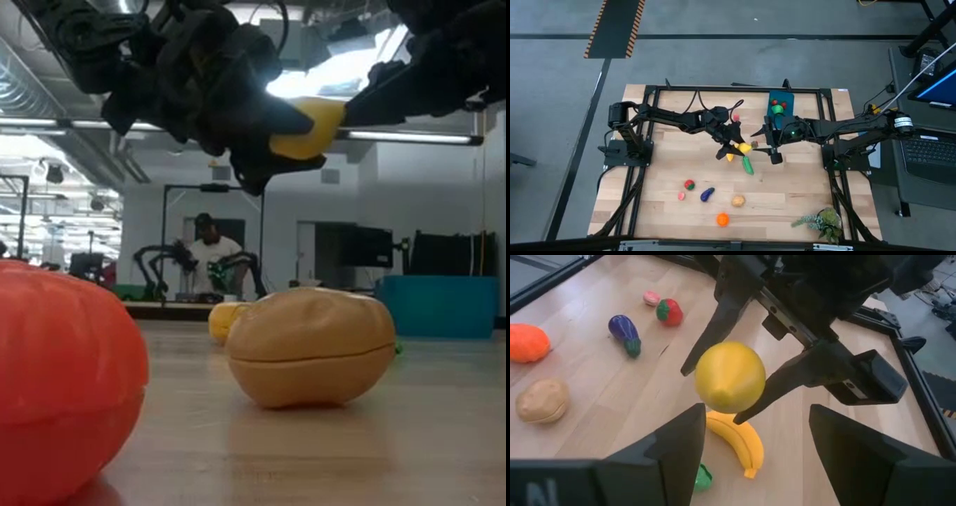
Question: Find the distance between the yellow banana near (737,441) and the camera. A rough figure will do. Say it as you would aloud.
Answer: Two hundred seventy-four millimetres.

Question: What's the distance from my viewpoint to the surface at (666,366)? A rough figure will do. Say it as you would aloud.
Answer: Three hundred forty-eight millimetres.

Question: What distance is there between the yellow banana near (737,441) and the surface at (850,293)? A rough figure will do. Say it as you would aloud.
Answer: One hundred ninety-eight millimetres.

Question: What depth does the camera see the surface at (638,369) at? A rough figure will do. Say it as you would aloud.
Answer: Three hundred thirty-two millimetres.

Question: The surface at (638,369) is how far from the surface at (861,490)? A rough figure will do. Say it as you would aloud.
Answer: Three hundred twenty-one millimetres.

Question: Between the surface at (850,293) and the surface at (861,490), which is nearer the lens?
Answer: The surface at (861,490).

Question: camera to the surface at (579,390) distance pls
A rough figure will do. Say it as you would aloud.
Answer: Two hundred eighty-nine millimetres.

Question: depth from camera for the surface at (523,399)
A rough figure will do. Say it as you would aloud.
Answer: Two hundred thirty-two millimetres.

